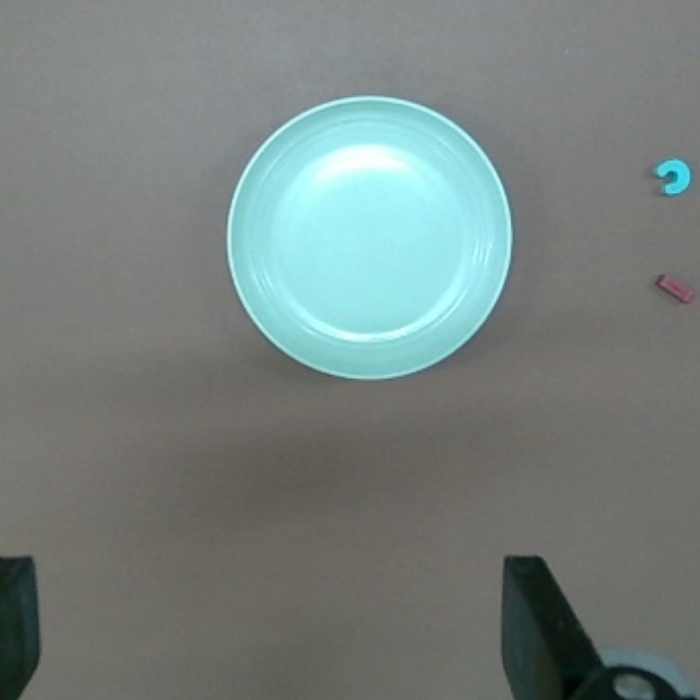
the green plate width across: 8 inches.
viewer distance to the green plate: 22 inches.
